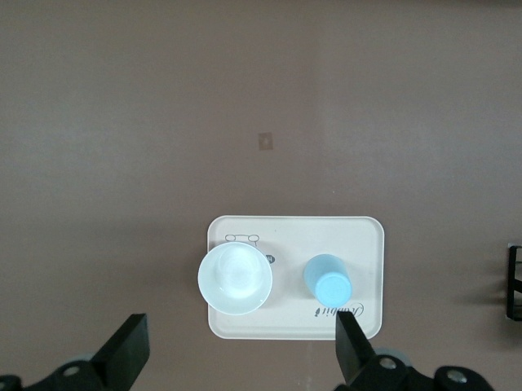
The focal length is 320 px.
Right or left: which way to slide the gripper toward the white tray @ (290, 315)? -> Right
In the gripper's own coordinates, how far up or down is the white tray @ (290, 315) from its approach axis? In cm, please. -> Down 17.9 cm
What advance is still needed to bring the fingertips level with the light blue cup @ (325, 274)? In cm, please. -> 29.8 cm
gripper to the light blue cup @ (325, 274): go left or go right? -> Right
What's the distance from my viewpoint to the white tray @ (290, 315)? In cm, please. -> 56.0 cm
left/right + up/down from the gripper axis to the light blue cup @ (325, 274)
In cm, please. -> Right 10.1 cm, down 7.7 cm
